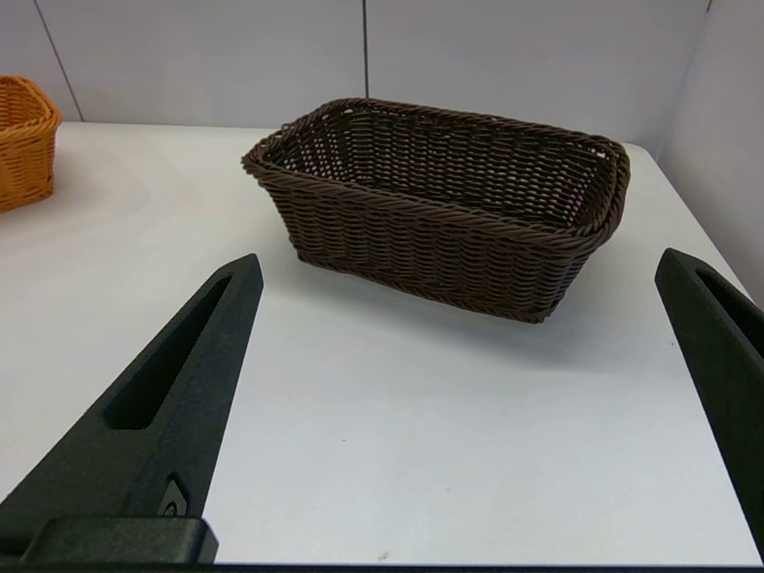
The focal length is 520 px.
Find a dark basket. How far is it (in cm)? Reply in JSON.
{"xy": [441, 184], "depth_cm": 51.6}
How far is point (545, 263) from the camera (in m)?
0.332
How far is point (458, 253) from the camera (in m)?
0.358
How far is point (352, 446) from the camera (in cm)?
30.2
